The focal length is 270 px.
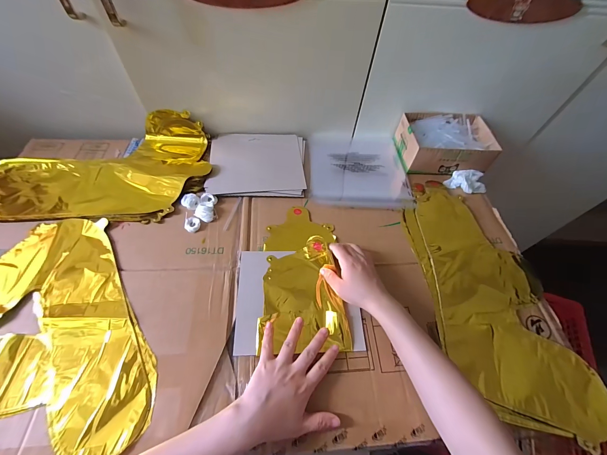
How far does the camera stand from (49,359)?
372 mm

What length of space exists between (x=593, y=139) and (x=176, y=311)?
1470 mm

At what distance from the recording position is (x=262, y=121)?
676mm

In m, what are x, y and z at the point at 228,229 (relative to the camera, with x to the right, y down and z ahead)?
(-0.137, 0.003, 0.500)

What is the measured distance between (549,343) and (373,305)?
29.5 cm

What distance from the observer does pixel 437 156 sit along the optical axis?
1.868ft

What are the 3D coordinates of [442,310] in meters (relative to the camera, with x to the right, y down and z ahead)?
(0.225, 0.134, 0.440)

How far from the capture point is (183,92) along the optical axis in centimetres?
56.3

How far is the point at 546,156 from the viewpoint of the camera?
1160 mm

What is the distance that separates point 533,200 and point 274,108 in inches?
49.73

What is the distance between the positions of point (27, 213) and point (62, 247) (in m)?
0.115

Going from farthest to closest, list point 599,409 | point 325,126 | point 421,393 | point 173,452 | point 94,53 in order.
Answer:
1. point 94,53
2. point 325,126
3. point 599,409
4. point 421,393
5. point 173,452

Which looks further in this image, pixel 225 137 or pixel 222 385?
pixel 225 137

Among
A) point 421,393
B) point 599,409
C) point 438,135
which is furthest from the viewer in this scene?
point 438,135

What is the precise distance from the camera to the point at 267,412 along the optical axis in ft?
1.052

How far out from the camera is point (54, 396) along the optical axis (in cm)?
34.7

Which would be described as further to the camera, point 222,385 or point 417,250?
point 417,250

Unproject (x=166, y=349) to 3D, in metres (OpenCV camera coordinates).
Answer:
(-0.197, 0.175, 0.390)

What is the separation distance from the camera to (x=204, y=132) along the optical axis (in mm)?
606

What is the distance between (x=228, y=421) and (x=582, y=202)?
4.654ft

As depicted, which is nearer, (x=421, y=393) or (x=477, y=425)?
(x=477, y=425)

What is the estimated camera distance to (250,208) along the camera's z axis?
530 millimetres

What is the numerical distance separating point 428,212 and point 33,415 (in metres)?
0.675
